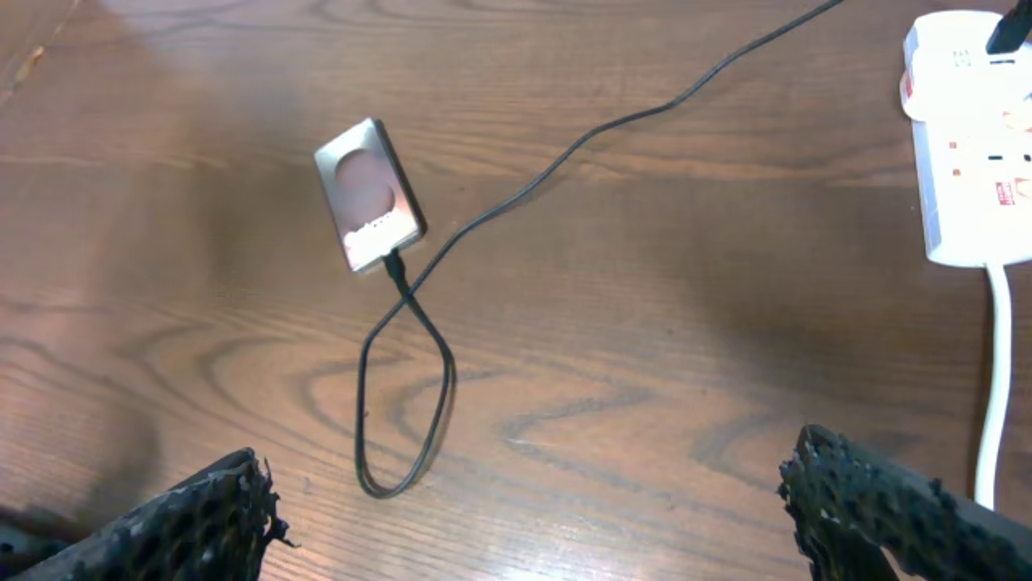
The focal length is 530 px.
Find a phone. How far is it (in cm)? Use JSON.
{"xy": [378, 217], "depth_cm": 49.2}
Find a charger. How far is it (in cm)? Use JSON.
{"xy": [965, 86], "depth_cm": 33.8}
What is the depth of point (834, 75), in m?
0.429
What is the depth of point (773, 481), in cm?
32.9
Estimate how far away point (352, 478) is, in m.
0.406
